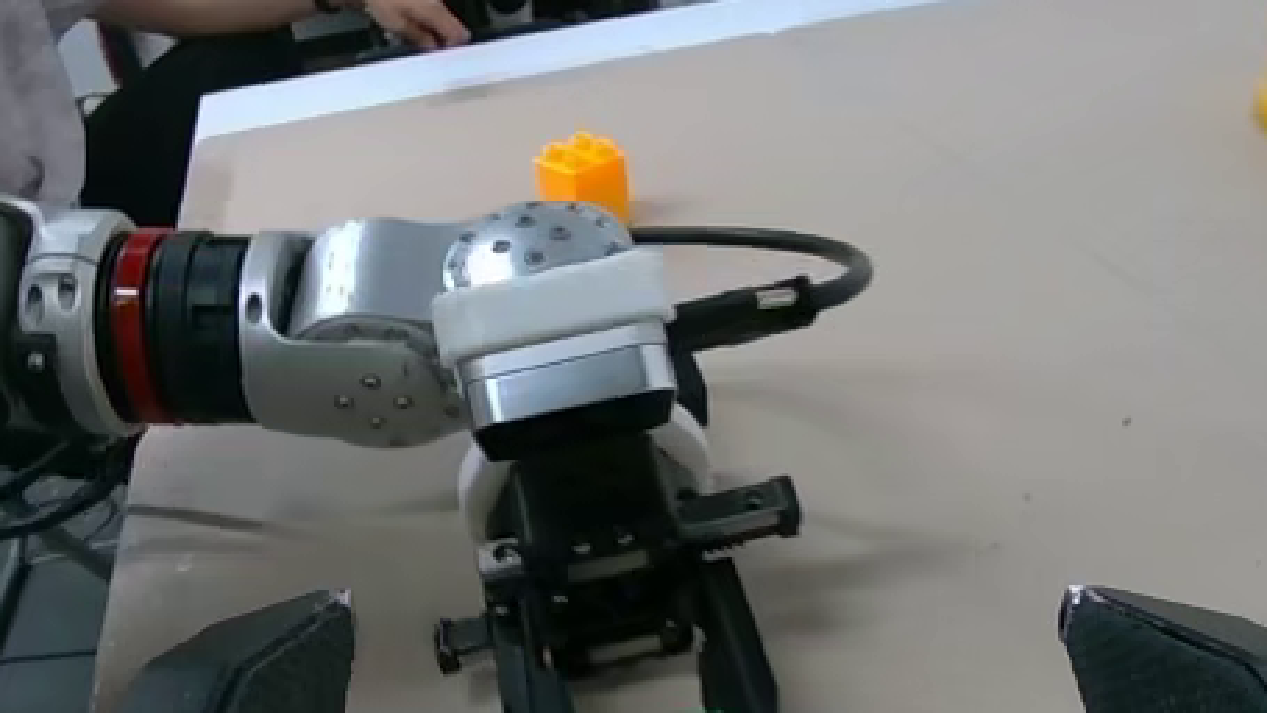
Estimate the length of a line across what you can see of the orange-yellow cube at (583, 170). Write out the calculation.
Actual size: about 4.3 cm
Opposite edges: (539, 158), (627, 183)
Size in the image = sqrt((627 - 539)^2 + (183 - 158)^2) = 91 px
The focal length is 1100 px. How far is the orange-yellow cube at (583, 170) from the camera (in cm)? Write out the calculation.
Distance = focal length * actual size / size in the image = 1100 * 4.3 / 91 = 52.0 cm
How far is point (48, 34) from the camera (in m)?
0.987
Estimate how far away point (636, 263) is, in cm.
25.3
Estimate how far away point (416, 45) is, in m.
0.965
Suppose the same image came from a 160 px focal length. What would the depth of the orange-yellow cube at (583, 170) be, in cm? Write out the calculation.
Distance = focal length * actual size / size in the image = 160 * 4.3 / 91 = 7.6 cm
